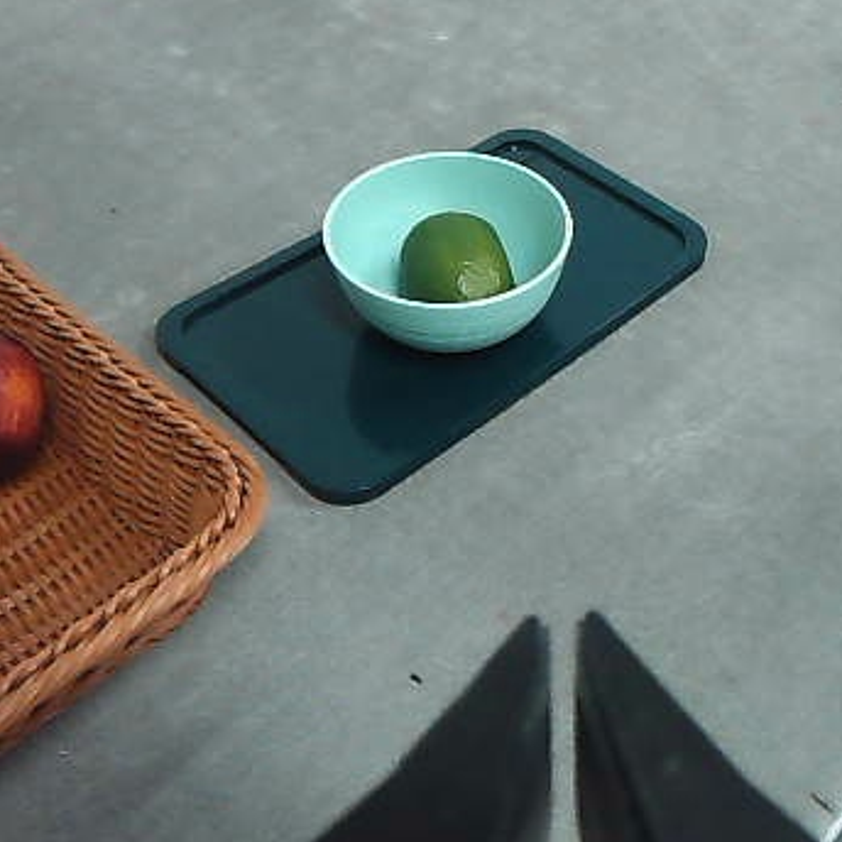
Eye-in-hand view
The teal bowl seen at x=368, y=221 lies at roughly 0.563 meters from the camera.
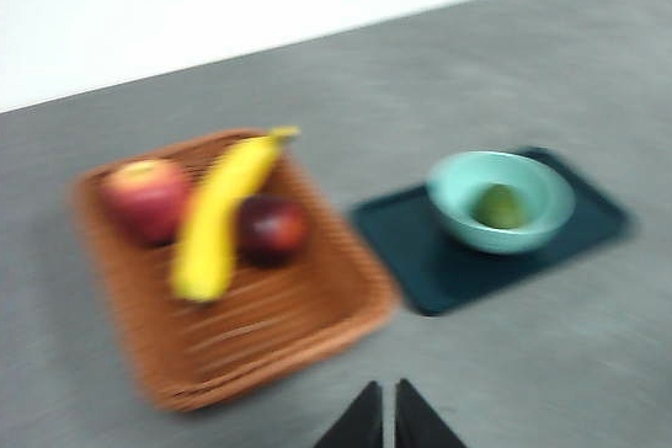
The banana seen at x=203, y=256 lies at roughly 0.480 meters from the camera.
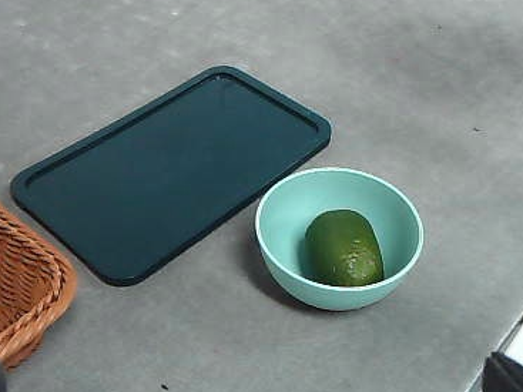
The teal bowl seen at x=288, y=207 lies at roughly 0.504 meters from the camera.
